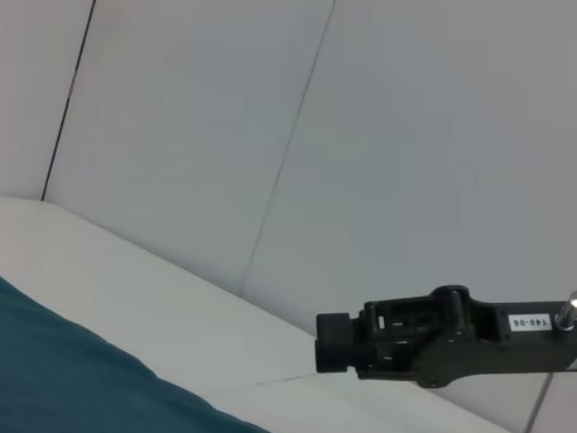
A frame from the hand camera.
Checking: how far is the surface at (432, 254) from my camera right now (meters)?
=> Roughly 0.878 m from the viewpoint.
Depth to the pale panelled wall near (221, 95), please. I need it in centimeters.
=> 103.3 cm from the camera.
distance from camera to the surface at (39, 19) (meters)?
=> I'd say 1.069 m.
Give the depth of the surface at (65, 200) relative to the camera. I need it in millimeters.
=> Its depth is about 1156 mm.
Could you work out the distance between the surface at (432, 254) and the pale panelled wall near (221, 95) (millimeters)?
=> About 359 mm apart.
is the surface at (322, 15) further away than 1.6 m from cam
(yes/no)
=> no
